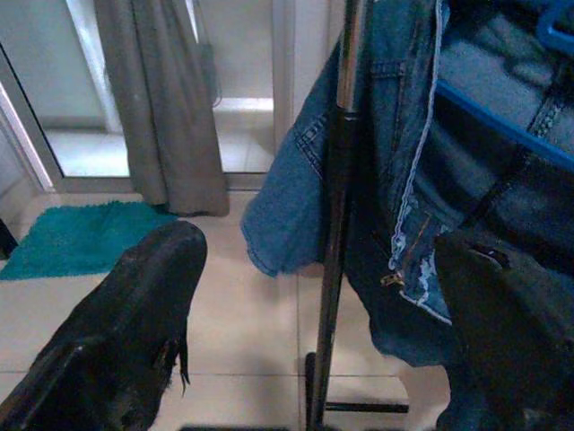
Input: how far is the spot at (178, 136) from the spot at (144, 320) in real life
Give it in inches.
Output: Around 41.8 inches
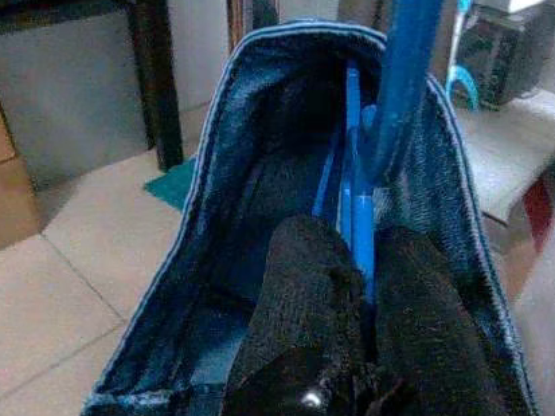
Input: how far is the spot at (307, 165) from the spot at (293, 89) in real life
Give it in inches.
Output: Around 1.1 inches
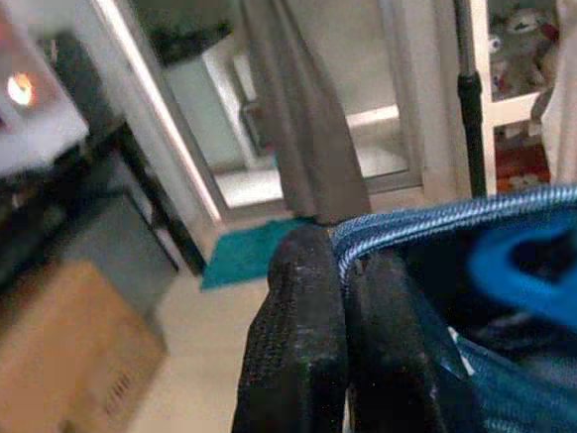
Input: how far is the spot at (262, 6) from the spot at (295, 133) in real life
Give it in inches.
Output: Around 15.6 inches
